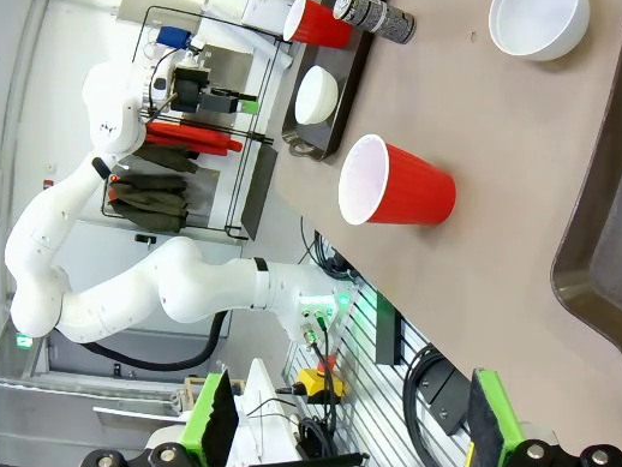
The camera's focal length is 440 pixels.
The distance from the camera to the spot at (299,153) is 90.1 cm.
The spot at (209,101) lies at roughly 77.9 cm from the camera.
The distance between the camera and the spot at (304,311) comes out to 94.2 cm.
The spot at (223,433) lies at roughly 12.3 cm from the camera.
The spot at (282,439) lies at a distance from the spot at (441,293) of about 72.4 cm.
The distance separating the spot at (223,433) and the spot at (304,311) is roughly 82.6 cm.
In this photo, of the spot at (57,37) and the spot at (441,293), the more distant one is the spot at (57,37).
The straight-line distance between the spot at (57,37) and the spot at (209,101) is 344.5 cm.
